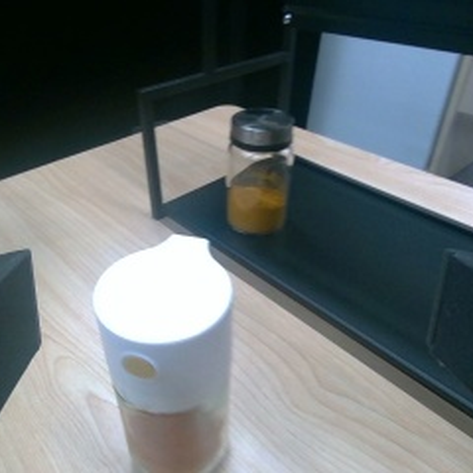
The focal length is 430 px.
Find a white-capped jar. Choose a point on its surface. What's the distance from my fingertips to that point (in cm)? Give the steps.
Where the fingertips would meet: at (230, 262), depth: about 11.2 cm
White-capped jar: at (164, 363), depth: about 20.1 cm
Forward = object depth - fingertip depth = 20.1 - 11.2 = 8.9 cm
Right of the fingertips: about -2.4 cm
Down from the fingertips: about 5.3 cm
Total distance = sqrt(forward^2 + right^2 + down^2) = sqrt(8.9^2 + (-2.4)^2 + 5.3^2) = 10.6 cm
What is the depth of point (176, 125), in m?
0.770
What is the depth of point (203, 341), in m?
0.202
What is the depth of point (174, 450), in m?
0.243
